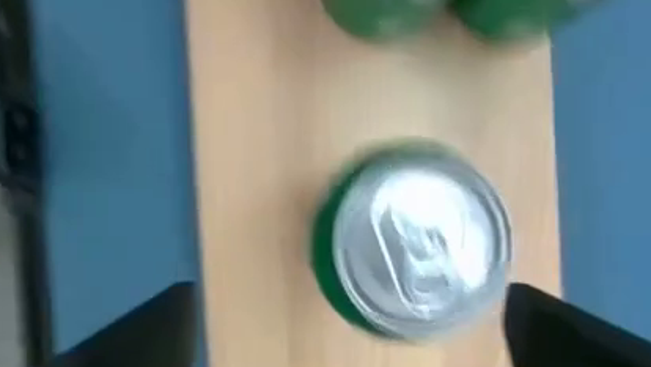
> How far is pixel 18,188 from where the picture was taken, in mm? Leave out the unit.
278
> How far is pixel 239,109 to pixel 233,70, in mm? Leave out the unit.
20
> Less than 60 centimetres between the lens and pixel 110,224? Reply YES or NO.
YES
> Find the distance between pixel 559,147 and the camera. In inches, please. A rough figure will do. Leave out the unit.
13
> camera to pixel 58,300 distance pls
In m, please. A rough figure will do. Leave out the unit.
0.29
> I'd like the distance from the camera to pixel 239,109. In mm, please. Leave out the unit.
263
